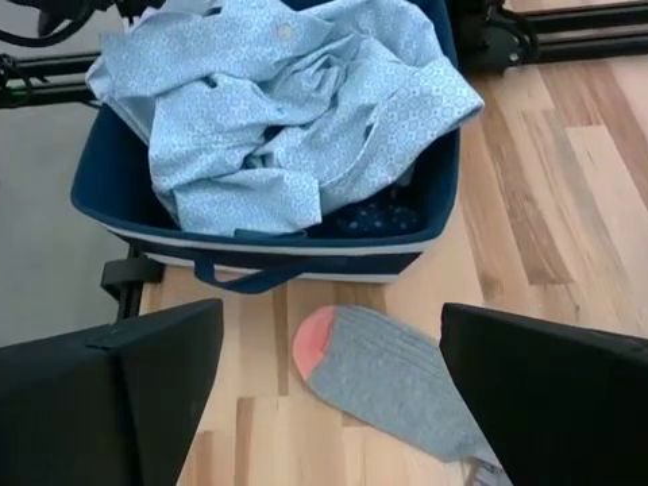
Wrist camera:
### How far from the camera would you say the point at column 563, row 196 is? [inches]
18.2 in

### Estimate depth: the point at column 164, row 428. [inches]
2.9 in

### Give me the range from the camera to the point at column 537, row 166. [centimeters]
48.0 cm

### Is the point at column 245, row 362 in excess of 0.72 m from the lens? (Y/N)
N

